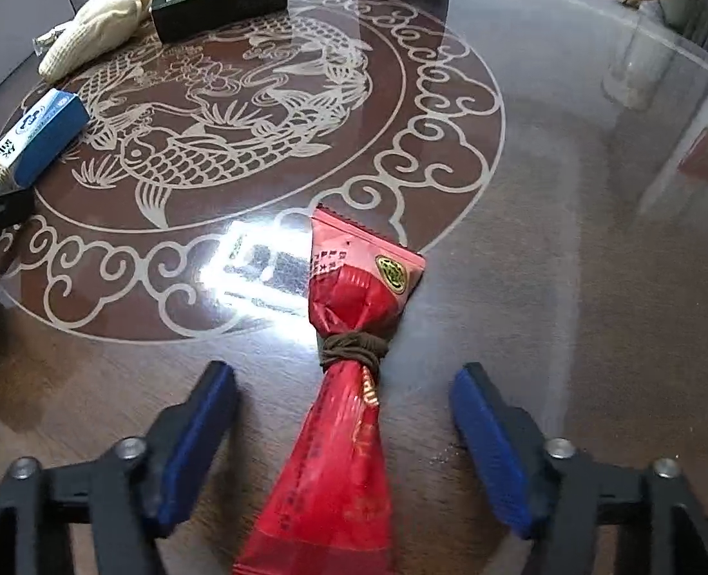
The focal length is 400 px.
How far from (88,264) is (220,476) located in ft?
0.369

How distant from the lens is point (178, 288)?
14.9cm

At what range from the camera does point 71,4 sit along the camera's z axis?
0.922 feet

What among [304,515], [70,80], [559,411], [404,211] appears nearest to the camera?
[304,515]

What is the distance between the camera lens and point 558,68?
23.0 cm

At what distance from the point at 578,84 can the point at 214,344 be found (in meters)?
0.279

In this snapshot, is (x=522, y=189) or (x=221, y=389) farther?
(x=522, y=189)

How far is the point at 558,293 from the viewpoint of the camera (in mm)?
148

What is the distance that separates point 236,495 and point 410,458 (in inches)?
2.32

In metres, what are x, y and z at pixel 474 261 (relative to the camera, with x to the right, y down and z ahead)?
(0.049, -0.010, 0.156)

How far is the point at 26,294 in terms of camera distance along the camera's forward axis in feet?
0.476

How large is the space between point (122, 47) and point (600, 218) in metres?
0.369

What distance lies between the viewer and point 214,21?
0.791 feet

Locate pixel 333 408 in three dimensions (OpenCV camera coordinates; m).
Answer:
(-0.005, 0.033, 0.105)

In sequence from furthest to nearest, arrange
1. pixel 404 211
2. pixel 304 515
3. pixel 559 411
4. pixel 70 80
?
1. pixel 70 80
2. pixel 404 211
3. pixel 559 411
4. pixel 304 515

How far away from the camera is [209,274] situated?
5.99 inches

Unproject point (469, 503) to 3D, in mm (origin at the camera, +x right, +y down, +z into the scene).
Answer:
(38, 71, 113)

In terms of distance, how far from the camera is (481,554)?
0.104 meters

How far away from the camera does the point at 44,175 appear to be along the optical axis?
0.592ft

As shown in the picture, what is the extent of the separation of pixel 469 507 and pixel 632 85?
31.9 centimetres

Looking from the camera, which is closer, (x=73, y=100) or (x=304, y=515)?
(x=304, y=515)

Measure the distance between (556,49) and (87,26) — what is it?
1.232ft

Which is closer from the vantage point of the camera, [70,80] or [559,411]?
[559,411]
